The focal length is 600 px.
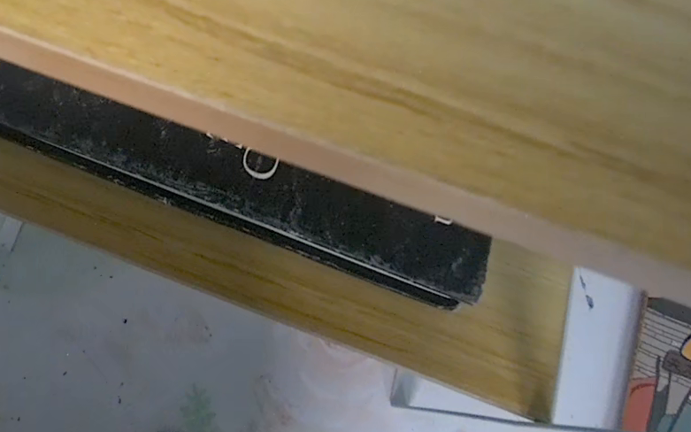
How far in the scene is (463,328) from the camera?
0.279 meters

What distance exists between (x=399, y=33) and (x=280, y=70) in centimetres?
2.0

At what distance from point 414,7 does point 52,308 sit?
355 mm

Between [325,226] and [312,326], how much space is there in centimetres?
4.2

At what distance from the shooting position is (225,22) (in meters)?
0.089

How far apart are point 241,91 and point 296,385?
352 millimetres

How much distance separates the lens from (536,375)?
0.930 ft

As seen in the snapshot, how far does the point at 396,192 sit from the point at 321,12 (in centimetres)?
2.8

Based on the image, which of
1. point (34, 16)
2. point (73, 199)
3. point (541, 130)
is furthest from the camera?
point (73, 199)

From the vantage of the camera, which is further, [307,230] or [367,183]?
[307,230]

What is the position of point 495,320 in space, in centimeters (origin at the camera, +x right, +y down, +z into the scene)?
(5.7, 3.9, 28.4)

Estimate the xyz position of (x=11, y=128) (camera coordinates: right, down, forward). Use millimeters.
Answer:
(-135, -33, 218)

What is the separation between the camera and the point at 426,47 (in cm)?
9.8

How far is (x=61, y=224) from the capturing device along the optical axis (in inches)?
9.33

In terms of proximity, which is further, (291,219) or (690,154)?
(291,219)

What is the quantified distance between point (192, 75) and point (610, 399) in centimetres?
45.9

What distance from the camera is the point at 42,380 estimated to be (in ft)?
1.189

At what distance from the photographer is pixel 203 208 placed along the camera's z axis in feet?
0.800

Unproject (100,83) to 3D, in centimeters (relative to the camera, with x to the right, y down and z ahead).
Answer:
(-3.8, -1.9, 8.7)

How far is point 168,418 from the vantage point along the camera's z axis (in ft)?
1.262

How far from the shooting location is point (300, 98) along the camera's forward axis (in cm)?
9.0

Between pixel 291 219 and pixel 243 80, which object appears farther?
pixel 291 219

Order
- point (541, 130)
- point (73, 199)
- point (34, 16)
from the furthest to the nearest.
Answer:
point (73, 199) → point (541, 130) → point (34, 16)
